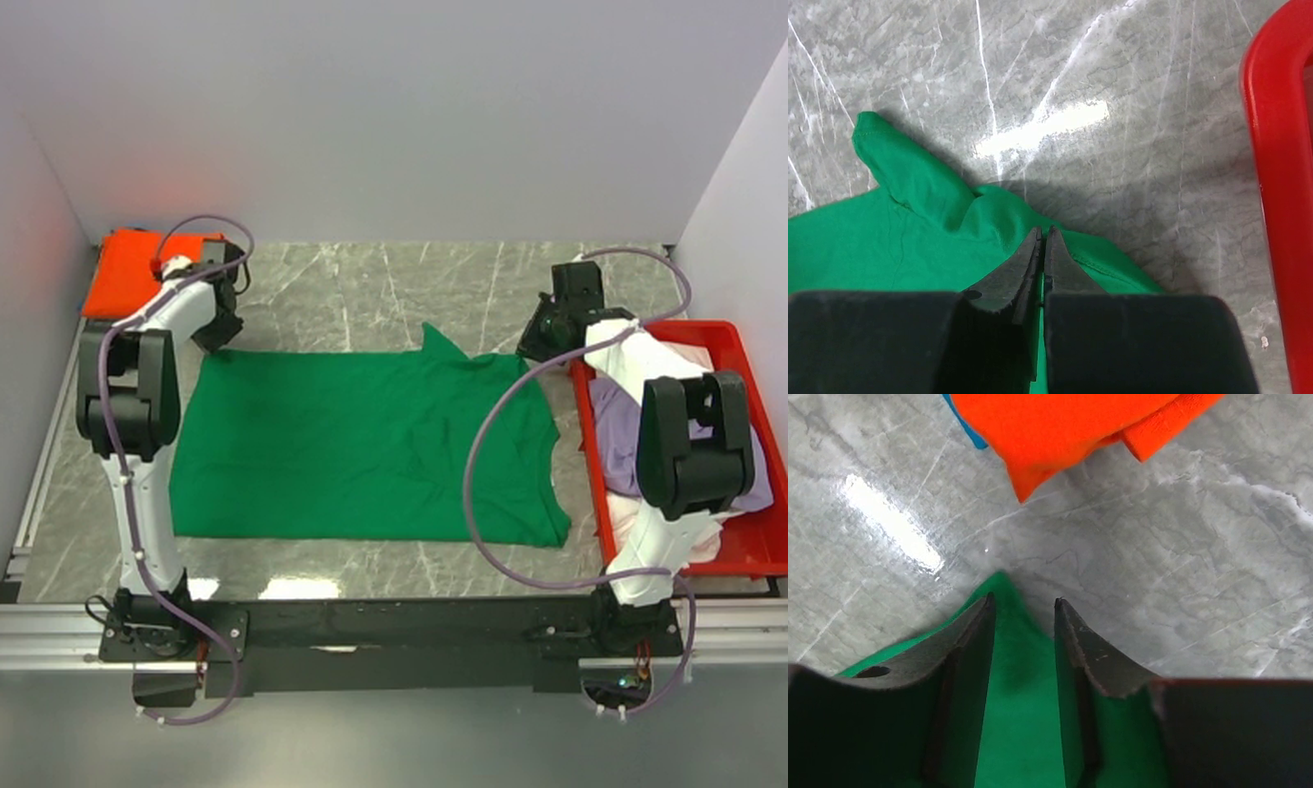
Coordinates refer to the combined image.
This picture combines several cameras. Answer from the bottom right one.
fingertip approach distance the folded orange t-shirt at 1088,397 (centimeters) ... 1.5
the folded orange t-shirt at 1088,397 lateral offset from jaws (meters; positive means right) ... 0.019
